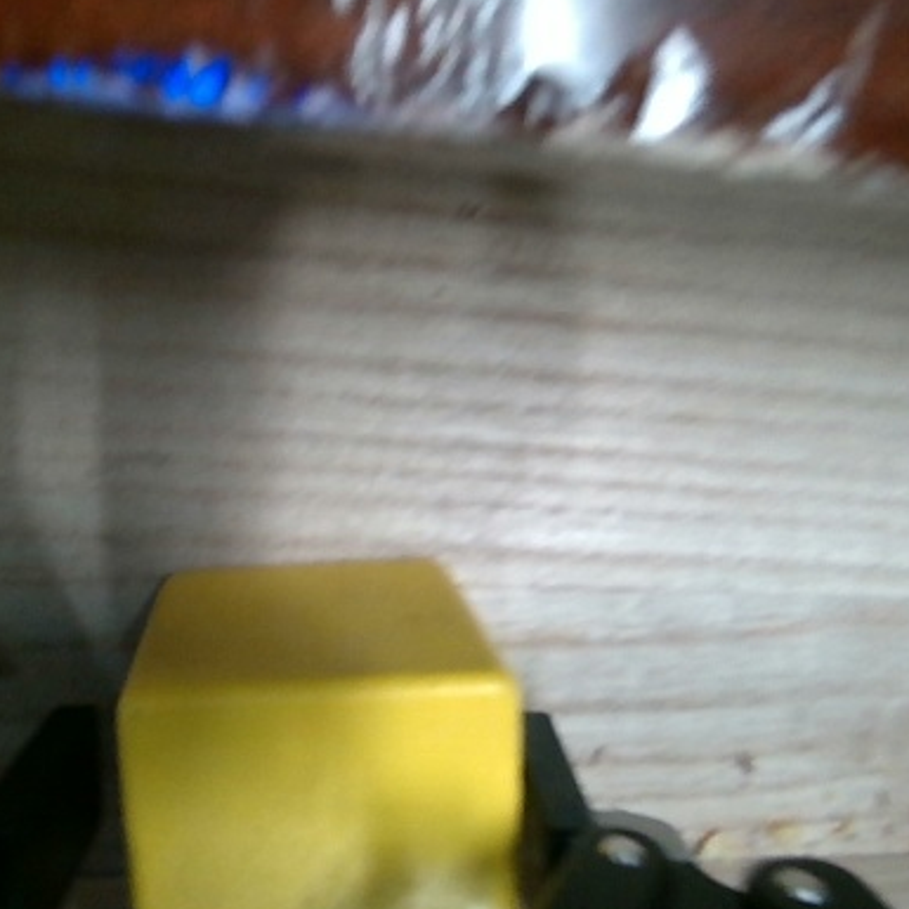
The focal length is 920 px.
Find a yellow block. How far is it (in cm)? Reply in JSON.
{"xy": [319, 716], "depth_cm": 11.6}
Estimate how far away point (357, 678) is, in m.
0.12
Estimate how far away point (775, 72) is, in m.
0.07
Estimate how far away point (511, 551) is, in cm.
16.1
